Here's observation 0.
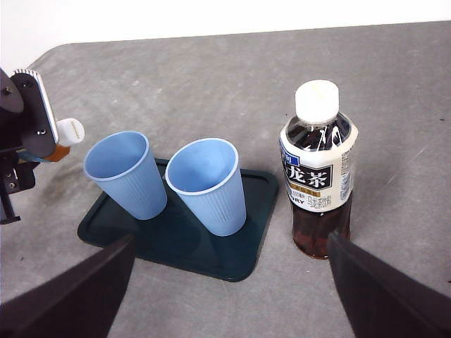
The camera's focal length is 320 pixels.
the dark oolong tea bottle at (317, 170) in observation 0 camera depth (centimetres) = 24.5
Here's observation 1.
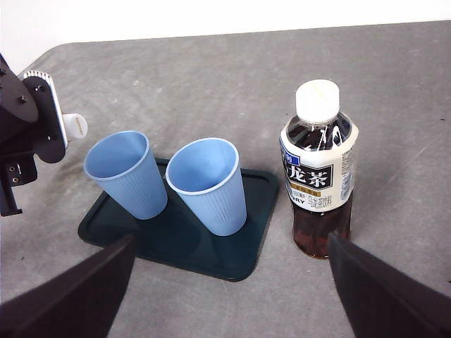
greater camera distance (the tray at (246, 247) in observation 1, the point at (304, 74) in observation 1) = point at (304, 74) in observation 1
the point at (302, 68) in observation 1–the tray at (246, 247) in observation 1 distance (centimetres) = 38.0
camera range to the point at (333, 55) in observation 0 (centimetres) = 60.8
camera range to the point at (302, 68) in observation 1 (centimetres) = 60.4
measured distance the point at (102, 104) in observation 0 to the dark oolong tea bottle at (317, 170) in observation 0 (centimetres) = 55.7
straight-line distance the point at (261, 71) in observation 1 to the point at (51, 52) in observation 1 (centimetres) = 64.8
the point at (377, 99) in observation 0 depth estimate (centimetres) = 50.5
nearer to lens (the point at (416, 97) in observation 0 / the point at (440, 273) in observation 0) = point at (440, 273) in observation 0
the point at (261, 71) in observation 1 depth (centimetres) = 62.6
